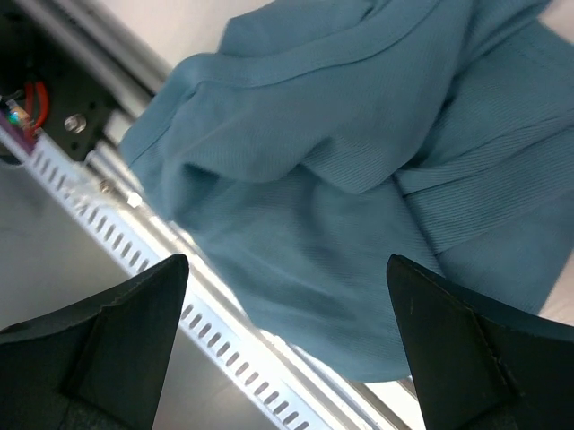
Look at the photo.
Q: the depth at the spot at pixel (186, 387) (inches)? Return JSON.
A: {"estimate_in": 12.4}
Q: Which sits further from the lens, the spot at pixel (21, 271) or the spot at pixel (481, 401)? Return JSON.
A: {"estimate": "spot at pixel (21, 271)"}
Q: Depth of the spot at pixel (143, 372) from the viewer (inches)? Return JSON.
A: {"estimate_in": 4.2}
Q: What is the true 3D distance from the spot at pixel (456, 46) to the spot at pixel (140, 355) (inches)? Return JSON.
A: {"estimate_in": 7.1}
Q: Give me the range from the camera to the spot at pixel (140, 355). (in inches) Return JSON.
A: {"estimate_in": 4.1}
Q: Tell me if the spot at pixel (340, 242) is farther away than the spot at pixel (456, 46). Return JSON.
A: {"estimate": true}
